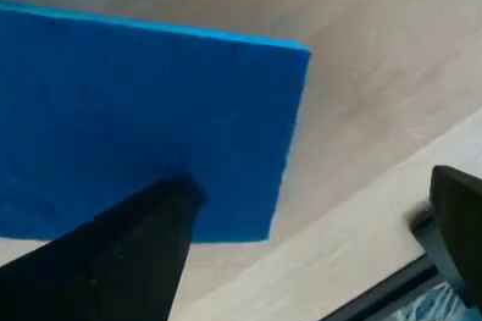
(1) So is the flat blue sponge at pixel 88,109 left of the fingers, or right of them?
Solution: Left
